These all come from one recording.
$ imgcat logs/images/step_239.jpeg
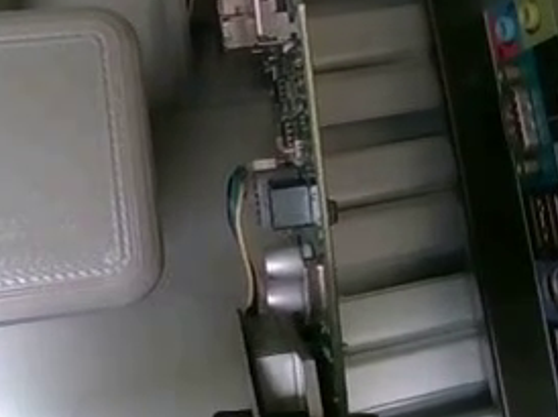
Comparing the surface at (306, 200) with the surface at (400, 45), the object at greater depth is the surface at (400, 45).
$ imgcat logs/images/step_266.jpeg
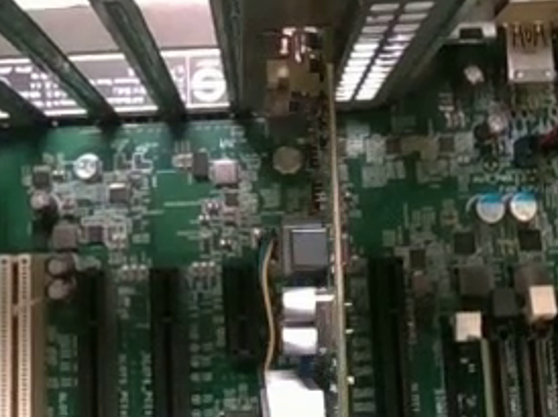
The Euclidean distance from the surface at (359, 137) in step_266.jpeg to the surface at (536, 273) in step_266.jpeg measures 6.3 cm.
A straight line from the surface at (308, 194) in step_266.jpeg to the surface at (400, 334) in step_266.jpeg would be 4.7 cm long.
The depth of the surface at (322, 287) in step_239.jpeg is 13.3 cm.
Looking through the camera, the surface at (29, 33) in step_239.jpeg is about 7.4 cm away.
